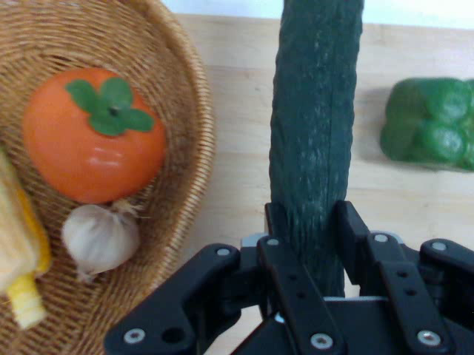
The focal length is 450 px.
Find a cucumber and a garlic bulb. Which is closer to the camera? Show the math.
Cucumber: at (321, 29), depth: about 17.8 cm
Garlic bulb: at (101, 239), depth: about 28.4 cm
Compare the depths: 17.8 < 28.4
Answer: cucumber
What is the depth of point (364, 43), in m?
0.377
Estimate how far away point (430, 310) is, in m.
0.103
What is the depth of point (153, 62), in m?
0.339
